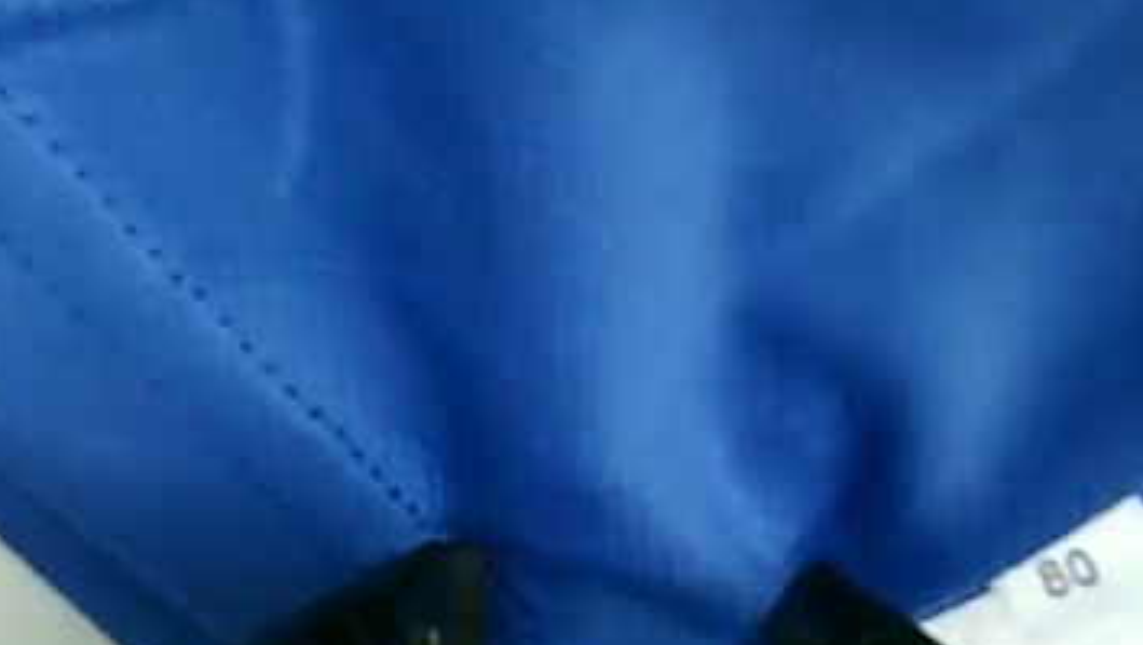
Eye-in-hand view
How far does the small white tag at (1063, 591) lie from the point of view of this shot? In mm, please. 128
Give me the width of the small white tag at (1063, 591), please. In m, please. 0.013
